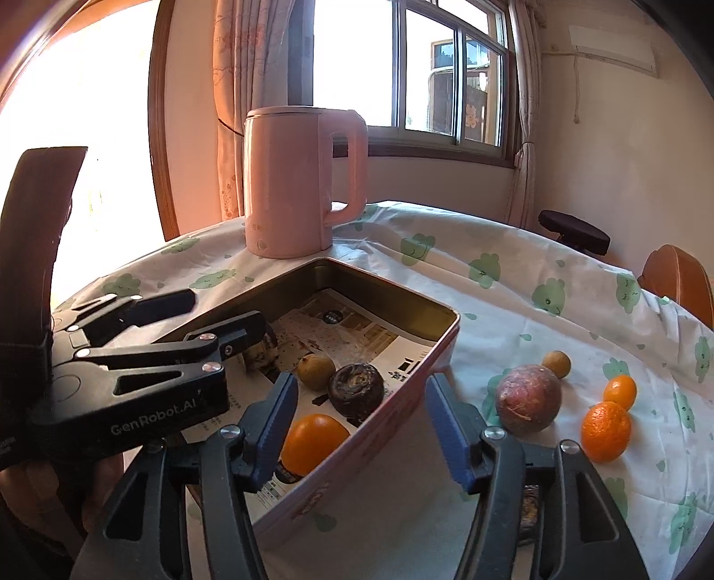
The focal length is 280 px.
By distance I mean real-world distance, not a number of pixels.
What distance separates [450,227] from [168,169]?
0.976m

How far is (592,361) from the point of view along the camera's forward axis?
0.202 meters

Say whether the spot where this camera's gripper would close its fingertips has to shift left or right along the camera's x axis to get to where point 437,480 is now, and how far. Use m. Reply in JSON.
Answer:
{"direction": "right", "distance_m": 0.044}

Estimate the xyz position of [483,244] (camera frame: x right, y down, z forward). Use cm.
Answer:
(16.4, -8.3, 33.1)

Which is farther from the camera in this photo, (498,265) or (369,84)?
(369,84)

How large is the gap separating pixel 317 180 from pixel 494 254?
9.99 inches

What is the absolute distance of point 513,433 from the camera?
15.2 centimetres

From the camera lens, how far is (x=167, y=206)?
789mm

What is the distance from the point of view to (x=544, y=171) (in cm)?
174.8

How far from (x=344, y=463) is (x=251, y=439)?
0.187 feet

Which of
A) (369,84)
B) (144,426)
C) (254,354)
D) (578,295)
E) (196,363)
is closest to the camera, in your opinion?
(144,426)

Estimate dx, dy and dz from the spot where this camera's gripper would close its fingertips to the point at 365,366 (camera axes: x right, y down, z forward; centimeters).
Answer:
(0.3, 0.2, 4.5)

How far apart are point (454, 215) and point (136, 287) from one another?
46.8 centimetres

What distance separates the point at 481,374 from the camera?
0.661ft

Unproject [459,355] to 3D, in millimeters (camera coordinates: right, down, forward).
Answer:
(85, 41, 220)

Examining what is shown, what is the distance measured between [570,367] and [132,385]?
289 mm

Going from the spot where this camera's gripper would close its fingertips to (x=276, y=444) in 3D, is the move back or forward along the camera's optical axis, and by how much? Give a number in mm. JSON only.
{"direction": "back", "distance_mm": 47}

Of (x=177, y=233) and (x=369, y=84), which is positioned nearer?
(x=177, y=233)

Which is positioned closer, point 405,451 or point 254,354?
point 405,451

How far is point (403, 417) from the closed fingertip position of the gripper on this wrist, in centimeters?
4.9

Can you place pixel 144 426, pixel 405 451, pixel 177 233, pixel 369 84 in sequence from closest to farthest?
1. pixel 144 426
2. pixel 405 451
3. pixel 177 233
4. pixel 369 84

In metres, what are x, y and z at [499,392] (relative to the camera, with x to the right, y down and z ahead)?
(0.091, 0.055, 0.155)

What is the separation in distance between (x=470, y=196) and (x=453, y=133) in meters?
0.445

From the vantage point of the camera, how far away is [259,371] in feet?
0.654

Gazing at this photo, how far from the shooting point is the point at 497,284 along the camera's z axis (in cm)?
29.4

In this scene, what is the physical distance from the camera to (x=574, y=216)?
1.683m

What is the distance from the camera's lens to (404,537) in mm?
104
